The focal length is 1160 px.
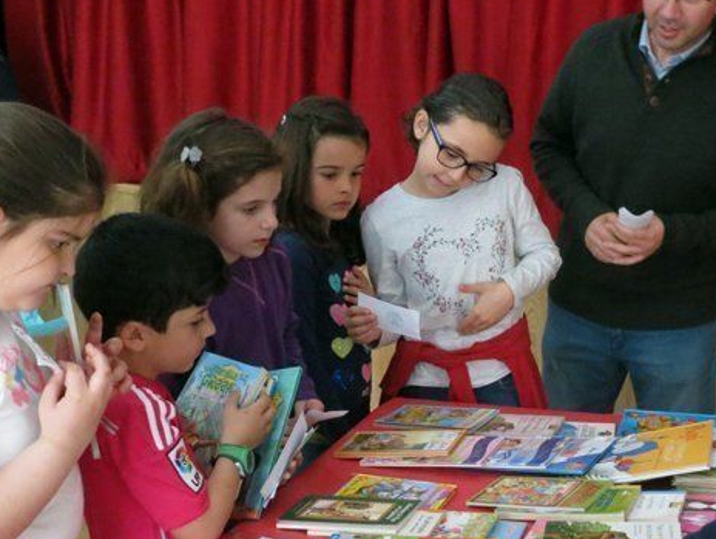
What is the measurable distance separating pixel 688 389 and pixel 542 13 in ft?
4.13

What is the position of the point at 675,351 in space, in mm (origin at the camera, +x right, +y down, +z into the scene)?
(765, 197, 2751)

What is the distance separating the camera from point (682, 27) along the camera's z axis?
2601 millimetres

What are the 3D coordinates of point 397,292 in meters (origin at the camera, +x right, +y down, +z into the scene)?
(0.09, 0.05, 2.50)

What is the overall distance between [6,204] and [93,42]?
12.5ft

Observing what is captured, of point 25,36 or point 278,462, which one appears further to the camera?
point 25,36

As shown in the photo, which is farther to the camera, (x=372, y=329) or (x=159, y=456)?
(x=372, y=329)

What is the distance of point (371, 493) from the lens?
1.81 m

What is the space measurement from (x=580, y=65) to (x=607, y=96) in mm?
127

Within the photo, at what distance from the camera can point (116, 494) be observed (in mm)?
1650

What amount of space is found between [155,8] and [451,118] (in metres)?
2.72

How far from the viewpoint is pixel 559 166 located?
2.85 meters

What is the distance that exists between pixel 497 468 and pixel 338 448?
31 centimetres

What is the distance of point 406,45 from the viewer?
151 inches

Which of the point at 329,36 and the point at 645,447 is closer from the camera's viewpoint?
the point at 645,447

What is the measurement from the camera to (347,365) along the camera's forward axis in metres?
2.45

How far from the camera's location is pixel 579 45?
2.87 m

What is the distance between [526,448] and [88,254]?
31.1 inches

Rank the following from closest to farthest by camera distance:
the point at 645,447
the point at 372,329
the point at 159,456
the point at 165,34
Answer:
the point at 159,456
the point at 645,447
the point at 372,329
the point at 165,34

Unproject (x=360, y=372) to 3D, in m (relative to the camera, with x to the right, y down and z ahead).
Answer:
(0.01, 0.22, 2.49)

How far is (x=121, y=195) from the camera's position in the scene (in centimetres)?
490

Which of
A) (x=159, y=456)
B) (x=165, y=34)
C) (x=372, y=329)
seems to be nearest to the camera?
(x=159, y=456)

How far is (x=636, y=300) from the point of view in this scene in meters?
2.75
